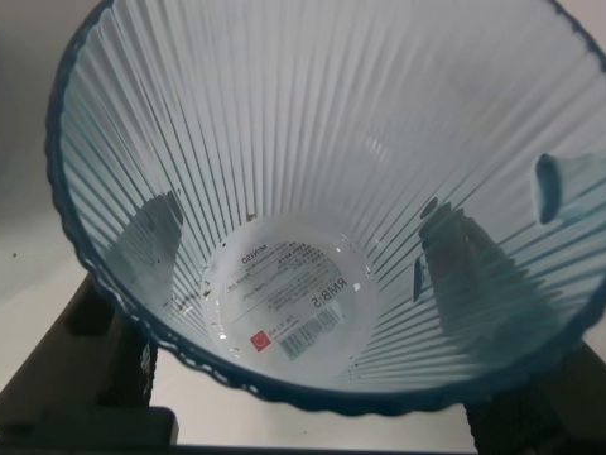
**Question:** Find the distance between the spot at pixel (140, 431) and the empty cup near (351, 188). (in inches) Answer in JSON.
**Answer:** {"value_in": 4.6}

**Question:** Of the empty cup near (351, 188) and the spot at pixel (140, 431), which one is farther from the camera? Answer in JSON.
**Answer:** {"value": "empty cup near (351, 188)"}

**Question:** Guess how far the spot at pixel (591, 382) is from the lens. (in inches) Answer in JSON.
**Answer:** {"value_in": 3.0}

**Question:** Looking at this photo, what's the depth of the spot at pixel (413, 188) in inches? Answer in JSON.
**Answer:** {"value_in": 5.7}

